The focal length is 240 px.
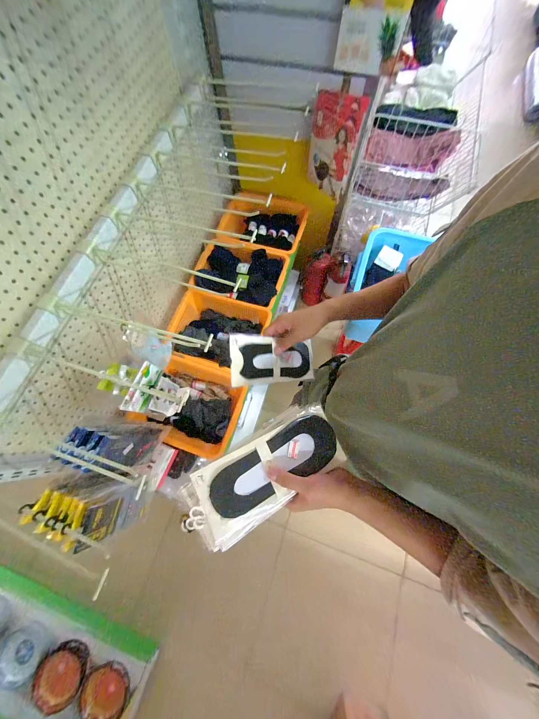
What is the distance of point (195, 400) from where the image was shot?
0.868m

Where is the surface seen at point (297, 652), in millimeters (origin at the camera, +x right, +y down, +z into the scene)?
(146, 1508, 1209)

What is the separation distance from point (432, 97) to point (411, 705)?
2.773 metres

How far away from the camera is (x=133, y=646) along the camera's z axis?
106.0cm

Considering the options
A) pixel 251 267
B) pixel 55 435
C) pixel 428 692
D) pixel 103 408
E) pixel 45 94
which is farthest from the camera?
pixel 428 692

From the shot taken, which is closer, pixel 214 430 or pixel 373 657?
pixel 214 430

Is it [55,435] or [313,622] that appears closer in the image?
[55,435]

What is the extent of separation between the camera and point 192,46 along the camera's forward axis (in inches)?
27.64

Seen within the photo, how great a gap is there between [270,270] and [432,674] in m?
2.180

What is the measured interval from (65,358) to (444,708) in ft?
7.206

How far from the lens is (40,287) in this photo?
51.7 centimetres

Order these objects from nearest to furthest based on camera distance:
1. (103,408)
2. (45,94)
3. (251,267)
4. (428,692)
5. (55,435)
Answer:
1. (45,94)
2. (55,435)
3. (103,408)
4. (251,267)
5. (428,692)

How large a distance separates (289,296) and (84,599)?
1850mm

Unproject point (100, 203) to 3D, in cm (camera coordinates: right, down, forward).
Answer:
(-42.6, -39.2, 59.0)

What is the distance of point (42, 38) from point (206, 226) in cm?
68.6

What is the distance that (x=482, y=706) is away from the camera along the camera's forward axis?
1126 millimetres

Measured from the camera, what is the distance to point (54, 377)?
0.607 m

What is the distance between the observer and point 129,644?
1.064m

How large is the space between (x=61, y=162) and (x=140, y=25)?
1.314 ft

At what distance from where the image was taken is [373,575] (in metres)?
1.510

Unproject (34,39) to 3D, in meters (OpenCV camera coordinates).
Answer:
(-0.403, -0.548, 0.402)

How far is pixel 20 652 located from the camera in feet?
3.162
